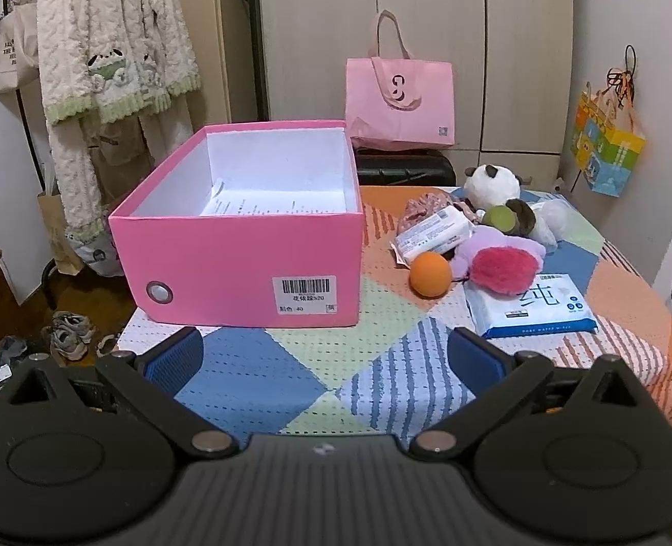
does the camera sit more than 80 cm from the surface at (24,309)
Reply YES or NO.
YES
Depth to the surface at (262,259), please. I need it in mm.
281 mm
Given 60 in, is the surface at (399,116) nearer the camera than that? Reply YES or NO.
YES
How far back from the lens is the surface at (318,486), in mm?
49 mm
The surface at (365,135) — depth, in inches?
39.6 in
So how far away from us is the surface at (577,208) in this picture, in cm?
111.4 cm
